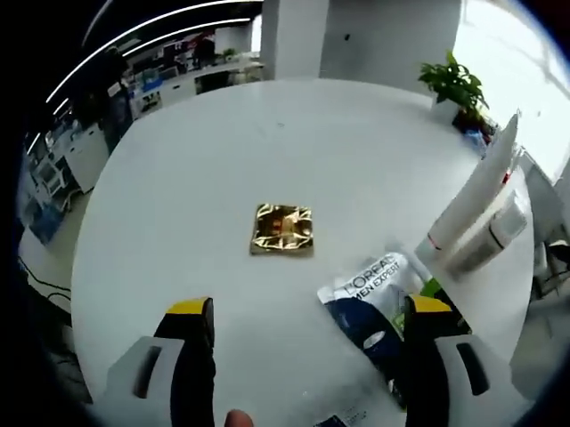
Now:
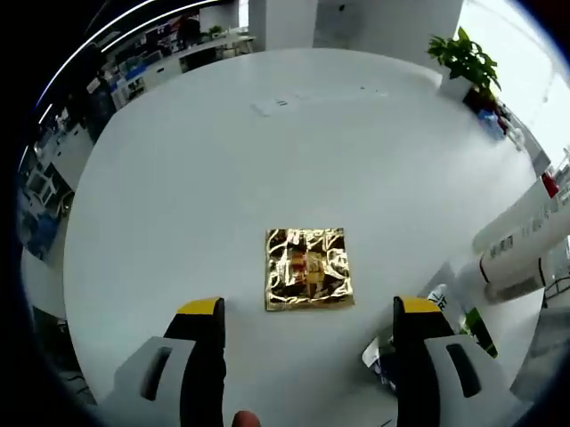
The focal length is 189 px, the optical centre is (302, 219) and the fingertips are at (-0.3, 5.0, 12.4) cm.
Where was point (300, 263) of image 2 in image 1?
[278, 224]
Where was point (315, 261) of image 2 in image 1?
[289, 224]
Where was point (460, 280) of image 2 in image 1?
[416, 252]
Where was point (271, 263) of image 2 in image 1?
[257, 224]
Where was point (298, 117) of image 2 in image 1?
[294, 136]
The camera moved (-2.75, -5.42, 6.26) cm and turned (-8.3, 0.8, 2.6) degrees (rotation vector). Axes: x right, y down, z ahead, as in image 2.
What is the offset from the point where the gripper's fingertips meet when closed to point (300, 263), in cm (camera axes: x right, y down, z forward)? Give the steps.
Same point in image 1: (278, 224)
Lens distortion: small
Without the rotation = (278, 224) rotated by (8.3, -0.8, -2.6) degrees = (275, 198)
Parallax in y = 198 - 263 = -65 px
Pixels from centre = 198 - 219 = -21 px
Depth = (focal length * move down - pixels from centre * move ahead) / parallax = (189 * (-5.42) - (-21) * 6.26) / (-65) = (-1024.38 - (-131.46)) / (-65) = -892.92 / (-65) = 13.7 cm
Right of the camera = (x - centre x) * depth / focal length = (300 - 302) * 13.7 / 189 = -0.1 cm
Down from the camera = (y - centre y) * depth / focal length = (263 - 219) * 13.7 / 189 = 3.2 cm
Offset = (right, down, depth) - fingertips = (-0.1, 3.2, 13.7) - (-0.3, 5.0, 12.4) = (0.2, -1.8, 1.3) cm
Would closing now pinch that exact spot? maybe
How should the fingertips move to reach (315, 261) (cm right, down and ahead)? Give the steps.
Same point in image 1: (289, 224)
Lens distortion: small
Without the rotation = (289, 224) rotated by (8.3, -0.8, -2.6) degrees = (286, 197)
Parallax in y = 197 - 261 = -64 px
Pixels from centre = 197 - 219 = -22 px
Depth = (focal length * move down - pixels from centre * move ahead) / parallax = (189 * (-5.42) - (-22) * 6.26) / (-64) = (-1024.38 - (-137.72)) / (-64) = -886.66 / (-64) = 13.9 cm
Right of the camera = (x - centre x) * depth / focal length = (315 - 302) * 13.9 / 189 = 1.0 cm
Down from the camera = (y - centre y) * depth / focal length = (261 - 219) * 13.9 / 189 = 3.1 cm
Offset = (right, down, depth) - fingertips = (1.0, 3.1, 13.9) - (-0.3, 5.0, 12.4) = (1.3, -1.9, 1.5) cm
Would closing now pinch that exact spot? no
